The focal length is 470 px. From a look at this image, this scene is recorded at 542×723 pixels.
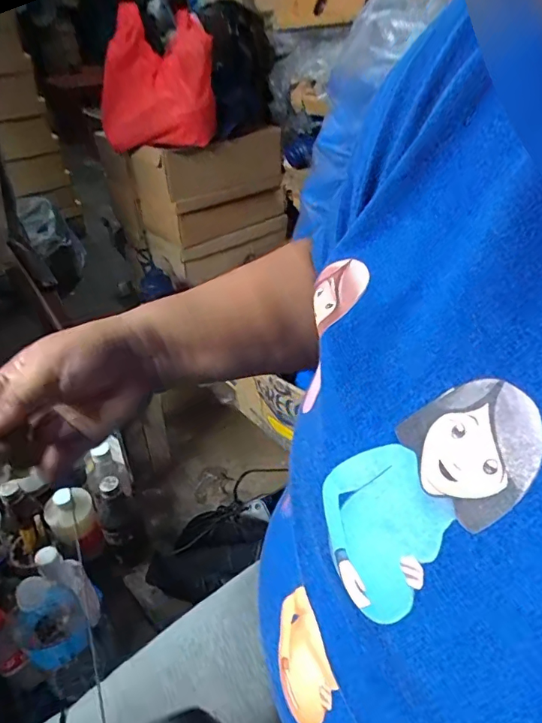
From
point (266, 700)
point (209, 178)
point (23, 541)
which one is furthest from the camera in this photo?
point (209, 178)

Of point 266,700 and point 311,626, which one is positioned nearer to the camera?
point 311,626

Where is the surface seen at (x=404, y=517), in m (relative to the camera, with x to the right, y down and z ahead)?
(0.045, 0.052, 0.156)

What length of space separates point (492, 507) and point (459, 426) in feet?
0.092

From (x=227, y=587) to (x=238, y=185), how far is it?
3.073ft

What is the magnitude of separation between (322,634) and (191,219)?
962 millimetres

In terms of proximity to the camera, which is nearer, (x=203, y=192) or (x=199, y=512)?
(x=199, y=512)

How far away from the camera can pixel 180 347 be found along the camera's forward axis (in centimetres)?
33.3

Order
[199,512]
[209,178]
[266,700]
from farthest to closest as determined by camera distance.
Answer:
[209,178], [199,512], [266,700]

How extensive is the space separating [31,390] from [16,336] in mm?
1344

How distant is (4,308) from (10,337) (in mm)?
93

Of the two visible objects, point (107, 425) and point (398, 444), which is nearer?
point (398, 444)

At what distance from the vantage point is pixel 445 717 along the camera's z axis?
13.7 centimetres

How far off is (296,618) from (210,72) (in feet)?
3.371

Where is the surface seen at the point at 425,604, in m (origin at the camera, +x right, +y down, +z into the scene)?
(0.048, 0.076, 0.146)

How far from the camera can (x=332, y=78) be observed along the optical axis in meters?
0.756

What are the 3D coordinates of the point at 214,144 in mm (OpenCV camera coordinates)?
(-122, -463, 1013)

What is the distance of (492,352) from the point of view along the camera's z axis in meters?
0.158

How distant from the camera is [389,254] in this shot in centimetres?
20.3

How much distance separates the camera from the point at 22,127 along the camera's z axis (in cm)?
161.3

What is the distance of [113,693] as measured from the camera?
0.285 m

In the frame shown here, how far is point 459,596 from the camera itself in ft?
0.462

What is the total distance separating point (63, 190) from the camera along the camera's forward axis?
176.8 cm
